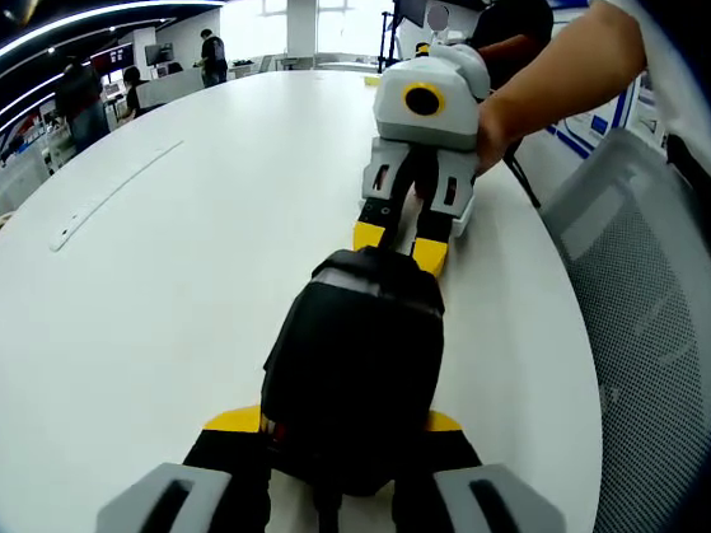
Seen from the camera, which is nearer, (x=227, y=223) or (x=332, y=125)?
(x=227, y=223)

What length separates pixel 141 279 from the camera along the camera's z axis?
161 mm

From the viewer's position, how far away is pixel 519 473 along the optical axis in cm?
9.4

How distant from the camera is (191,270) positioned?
17.3cm

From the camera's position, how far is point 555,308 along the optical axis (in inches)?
7.14

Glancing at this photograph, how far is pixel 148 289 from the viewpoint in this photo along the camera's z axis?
6.14 inches

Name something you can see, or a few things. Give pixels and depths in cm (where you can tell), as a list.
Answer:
- case [355,359]: 5.7 cm
- grey mesh chair [662,294]

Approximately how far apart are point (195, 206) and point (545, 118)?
0.38m

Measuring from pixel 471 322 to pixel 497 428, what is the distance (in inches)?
2.86

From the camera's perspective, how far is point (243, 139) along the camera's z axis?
0.36 m

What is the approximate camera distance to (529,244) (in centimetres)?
23.8

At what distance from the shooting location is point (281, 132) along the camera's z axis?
0.38 meters

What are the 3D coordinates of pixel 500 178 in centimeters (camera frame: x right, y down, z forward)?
(21.8, -13.5, 34.8)

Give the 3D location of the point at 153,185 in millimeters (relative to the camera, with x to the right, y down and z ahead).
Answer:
(-259, -112, 264)

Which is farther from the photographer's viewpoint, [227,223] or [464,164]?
[227,223]

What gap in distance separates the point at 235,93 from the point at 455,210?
2.986 feet

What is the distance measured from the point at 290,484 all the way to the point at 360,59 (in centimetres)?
535.6

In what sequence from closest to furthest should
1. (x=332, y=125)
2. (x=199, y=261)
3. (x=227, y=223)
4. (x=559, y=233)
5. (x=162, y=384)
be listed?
(x=162, y=384) → (x=199, y=261) → (x=227, y=223) → (x=559, y=233) → (x=332, y=125)
